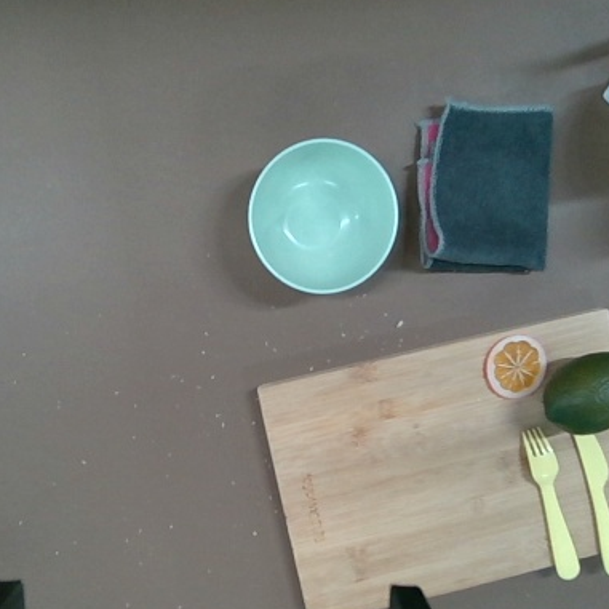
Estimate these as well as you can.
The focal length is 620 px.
Question: Measuring sideways from the orange slice at (x=517, y=360), which edge of the frame, left or right, could a ruler reach in the shortest distance?
Answer: right

Question: For the orange slice at (x=517, y=360) to come early in a sideways sweep across the picture, which side should the sweep start on, left or right?
Answer: right

